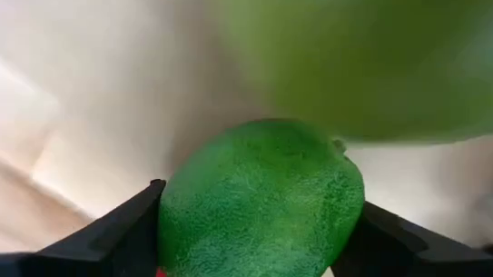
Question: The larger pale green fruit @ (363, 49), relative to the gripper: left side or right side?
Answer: Right

